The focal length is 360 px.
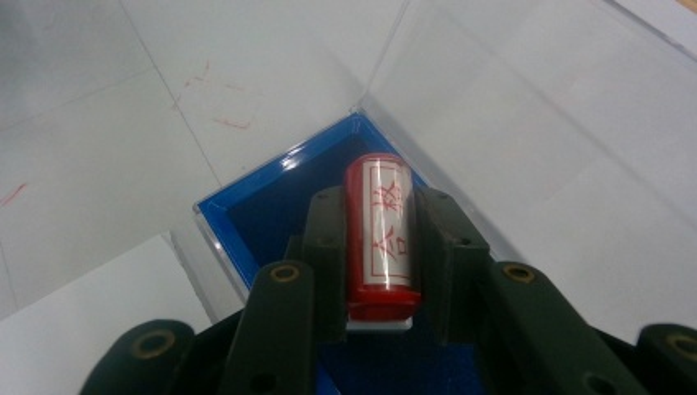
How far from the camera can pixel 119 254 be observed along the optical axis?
6.01 inches

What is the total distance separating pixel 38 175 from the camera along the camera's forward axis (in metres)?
0.17

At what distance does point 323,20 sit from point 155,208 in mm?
143

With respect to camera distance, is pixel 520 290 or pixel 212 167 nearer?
pixel 520 290

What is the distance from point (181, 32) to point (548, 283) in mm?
225

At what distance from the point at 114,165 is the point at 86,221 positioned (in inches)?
1.14

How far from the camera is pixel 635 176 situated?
0.17m

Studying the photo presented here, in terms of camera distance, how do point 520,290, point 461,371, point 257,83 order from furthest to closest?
point 257,83 → point 461,371 → point 520,290

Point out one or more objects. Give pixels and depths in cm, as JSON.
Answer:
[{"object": "red stamp", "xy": [380, 236], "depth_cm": 9.0}, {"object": "blue box", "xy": [272, 198], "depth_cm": 14.8}]

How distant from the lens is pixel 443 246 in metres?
0.08

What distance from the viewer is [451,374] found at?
0.12 m

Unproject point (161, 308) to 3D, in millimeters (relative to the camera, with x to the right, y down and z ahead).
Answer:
(-74, 44, 141)

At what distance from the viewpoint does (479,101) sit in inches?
7.52

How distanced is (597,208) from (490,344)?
5.29 inches

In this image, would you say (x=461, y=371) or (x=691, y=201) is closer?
(x=461, y=371)

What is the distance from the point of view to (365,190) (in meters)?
0.10

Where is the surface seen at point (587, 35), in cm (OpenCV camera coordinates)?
(14.7, -9.9, 21.7)

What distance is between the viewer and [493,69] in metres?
0.20
